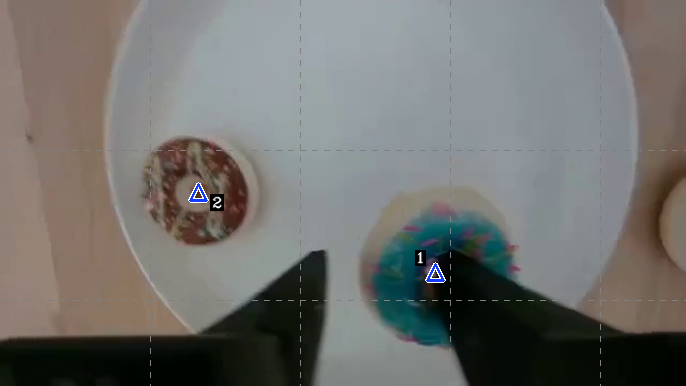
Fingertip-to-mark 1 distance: 1.9 centimeters.
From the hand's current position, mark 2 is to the left.
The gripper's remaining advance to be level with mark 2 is 3.7 centimeters.
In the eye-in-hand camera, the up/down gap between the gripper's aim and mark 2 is 0.8 centimeters up.
